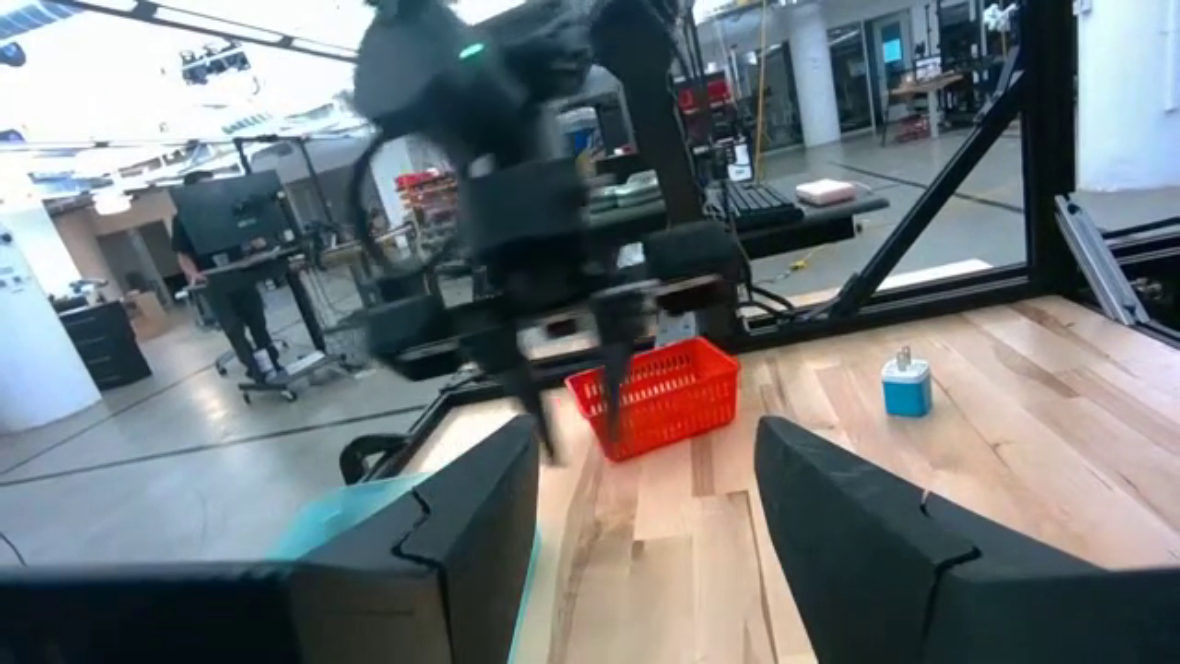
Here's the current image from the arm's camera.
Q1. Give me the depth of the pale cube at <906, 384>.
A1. Seen from the camera, the pale cube at <906, 384> lies at a depth of 507 mm.

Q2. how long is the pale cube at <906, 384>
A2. The physical length of the pale cube at <906, 384> comes to roughly 60 mm.

